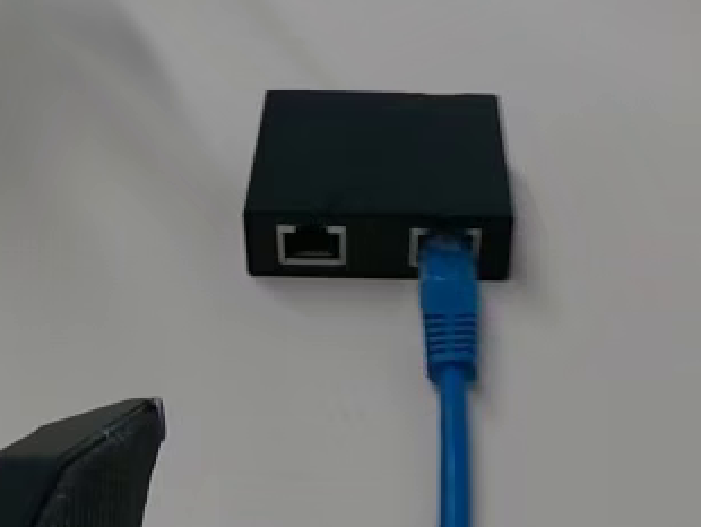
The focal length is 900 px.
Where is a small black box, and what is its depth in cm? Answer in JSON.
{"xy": [360, 173], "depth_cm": 18.9}
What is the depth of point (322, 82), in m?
0.240
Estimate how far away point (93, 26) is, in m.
0.256
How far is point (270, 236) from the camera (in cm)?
18.4
